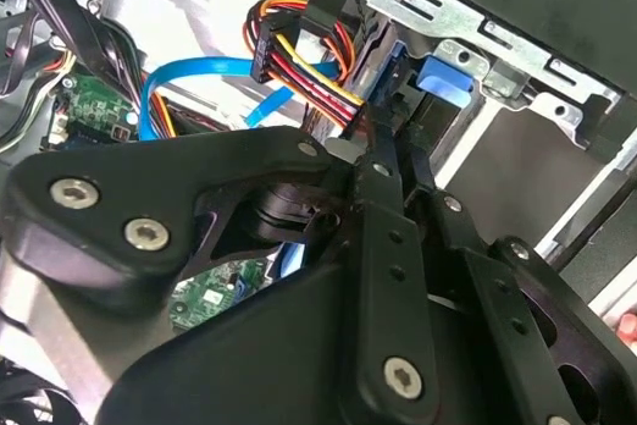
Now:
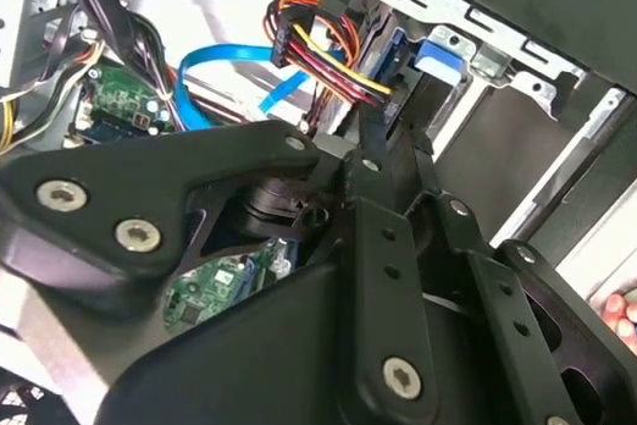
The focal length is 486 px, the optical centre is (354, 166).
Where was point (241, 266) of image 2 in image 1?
[230, 287]
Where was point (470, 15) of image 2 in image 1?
[484, 28]
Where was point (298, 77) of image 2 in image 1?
[288, 89]
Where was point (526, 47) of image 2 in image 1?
[550, 65]
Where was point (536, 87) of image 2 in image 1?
[559, 110]
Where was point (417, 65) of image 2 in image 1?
[420, 84]
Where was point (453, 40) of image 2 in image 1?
[462, 57]
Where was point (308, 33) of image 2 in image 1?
[293, 45]
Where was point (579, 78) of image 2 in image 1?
[611, 102]
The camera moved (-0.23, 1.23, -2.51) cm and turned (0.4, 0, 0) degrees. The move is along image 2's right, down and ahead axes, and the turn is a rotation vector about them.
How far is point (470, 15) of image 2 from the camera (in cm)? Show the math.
Match in image 1: (484, 28)
Lens distortion: small
Corrected for the turn = (484, 28) rotated by (-0.4, 0, 0) degrees = (484, 32)
Parallax in y = 32 - 15 = 17 px
Pixels from centre = 32 - 166 = -134 px
Depth = (focal length * move down - pixels from centre * move ahead) / parallax = (486 * 1.23 - (-134) * (-2.51)) / 17 = (597.78 - 336.34) / 17 = 261.44 / 17 = 15.4 cm
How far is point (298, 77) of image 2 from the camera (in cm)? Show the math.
Match in image 1: (288, 89)
Lens distortion: small
Corrected for the turn = (288, 89) rotated by (-0.4, 0, 0) degrees = (288, 92)
Parallax in y = 92 - 77 = 15 px
Pixels from centre = 92 - 166 = -74 px
Depth = (focal length * move down - pixels from centre * move ahead) / parallax = (486 * 1.23 - (-74) * (-2.51)) / 15 = (597.78 - 185.74) / 15 = 412.04 / 15 = 27.5 cm
